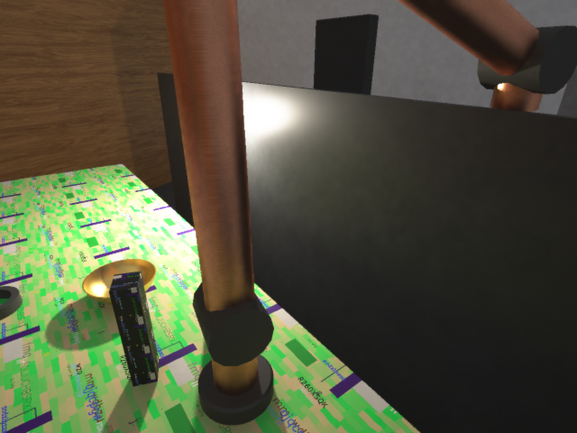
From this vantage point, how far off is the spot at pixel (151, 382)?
about 0.571 metres
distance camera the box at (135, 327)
about 0.519 metres
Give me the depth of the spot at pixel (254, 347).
about 0.469 metres
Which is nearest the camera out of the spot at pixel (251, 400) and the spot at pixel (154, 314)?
the spot at pixel (251, 400)
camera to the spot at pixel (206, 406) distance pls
about 0.505 metres
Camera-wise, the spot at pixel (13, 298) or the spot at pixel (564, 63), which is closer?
the spot at pixel (564, 63)
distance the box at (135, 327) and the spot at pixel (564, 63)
about 0.742 metres
